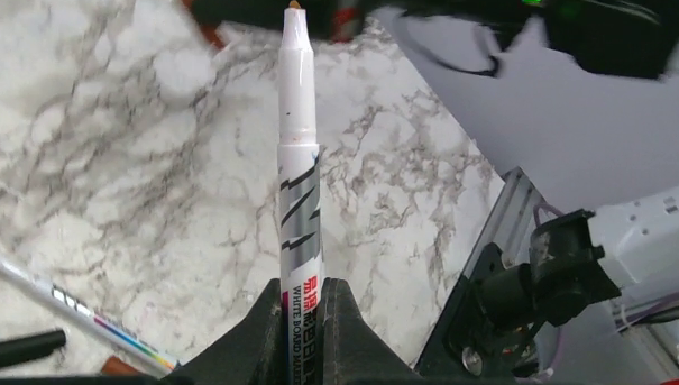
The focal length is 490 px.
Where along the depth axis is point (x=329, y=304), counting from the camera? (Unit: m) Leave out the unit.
0.114
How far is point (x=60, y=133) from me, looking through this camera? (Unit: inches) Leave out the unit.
12.8
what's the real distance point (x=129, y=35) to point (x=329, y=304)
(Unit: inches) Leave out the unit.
14.7
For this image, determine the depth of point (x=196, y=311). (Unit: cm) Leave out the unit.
32.5
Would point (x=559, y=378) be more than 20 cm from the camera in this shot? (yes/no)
yes
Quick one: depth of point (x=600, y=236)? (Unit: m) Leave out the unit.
0.439
